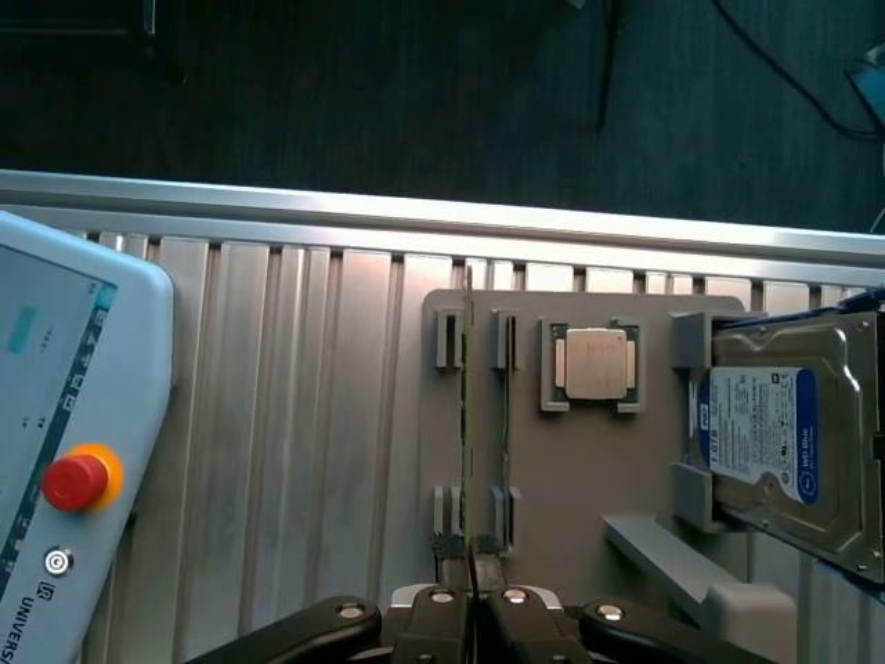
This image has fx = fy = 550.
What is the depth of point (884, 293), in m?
0.204
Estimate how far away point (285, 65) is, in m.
1.219
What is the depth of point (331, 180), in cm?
120.1
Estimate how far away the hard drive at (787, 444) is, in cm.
25.2
